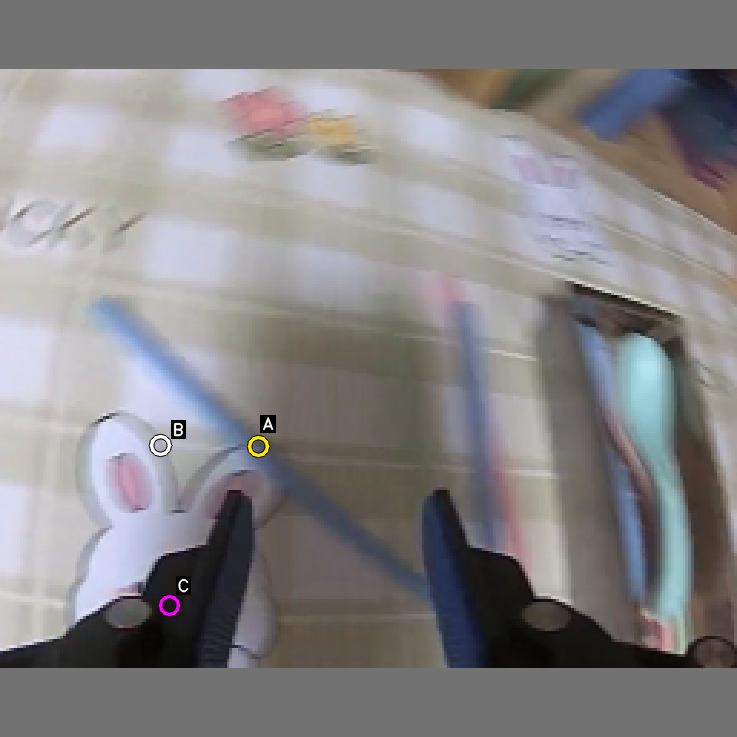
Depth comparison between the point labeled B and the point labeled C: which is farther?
The point labeled B
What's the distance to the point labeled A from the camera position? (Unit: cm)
21.2 cm
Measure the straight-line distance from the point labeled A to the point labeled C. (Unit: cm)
13.3 cm
